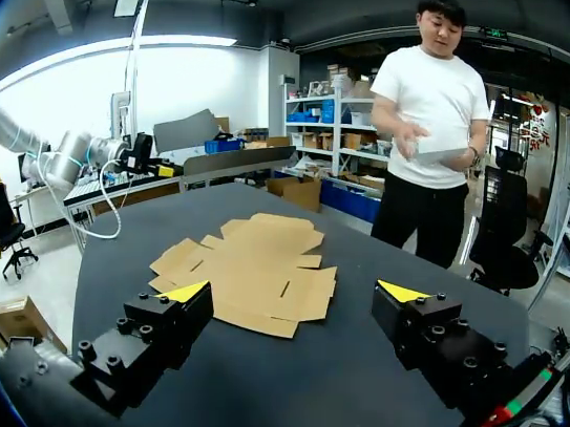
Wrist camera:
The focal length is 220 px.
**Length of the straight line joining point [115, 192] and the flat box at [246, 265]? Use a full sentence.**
The flat box at [246, 265] lies at a distance from point [115, 192] of about 1.32 meters.

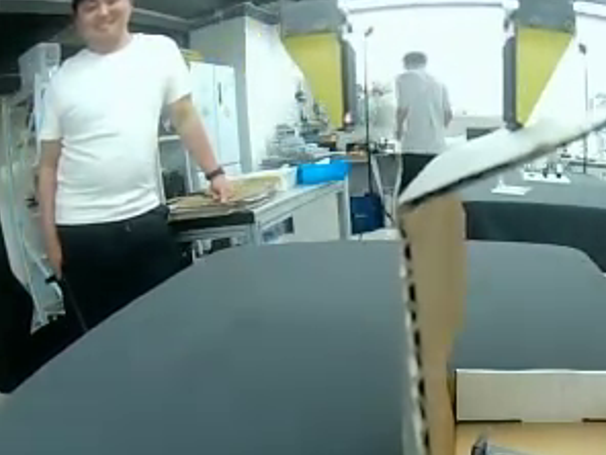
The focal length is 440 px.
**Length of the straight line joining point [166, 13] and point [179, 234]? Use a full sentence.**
Point [179, 234] lies at a distance from point [166, 13] of about 3.55 meters.

